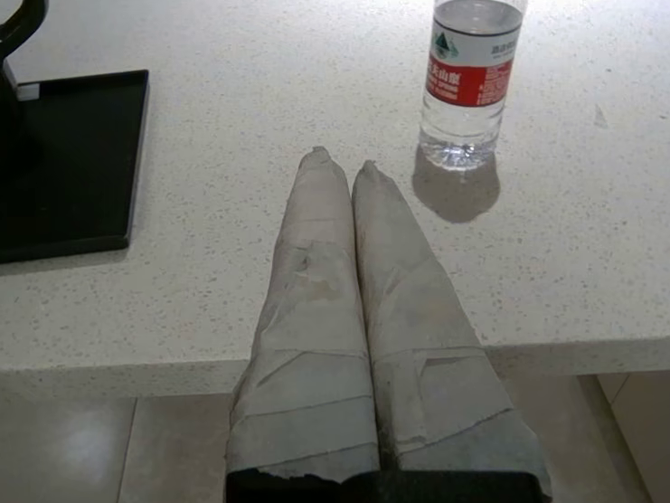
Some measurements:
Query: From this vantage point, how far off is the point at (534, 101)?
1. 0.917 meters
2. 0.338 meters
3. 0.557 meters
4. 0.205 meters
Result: 3. 0.557 meters
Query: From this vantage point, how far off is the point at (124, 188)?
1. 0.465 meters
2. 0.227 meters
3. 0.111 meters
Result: 1. 0.465 meters
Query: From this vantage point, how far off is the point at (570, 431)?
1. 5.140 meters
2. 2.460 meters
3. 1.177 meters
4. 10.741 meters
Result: 3. 1.177 meters
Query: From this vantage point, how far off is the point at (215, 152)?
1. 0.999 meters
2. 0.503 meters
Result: 2. 0.503 meters
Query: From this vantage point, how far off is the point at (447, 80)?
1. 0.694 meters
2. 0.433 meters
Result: 2. 0.433 meters
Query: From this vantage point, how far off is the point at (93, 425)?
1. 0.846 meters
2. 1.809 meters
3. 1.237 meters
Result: 3. 1.237 meters
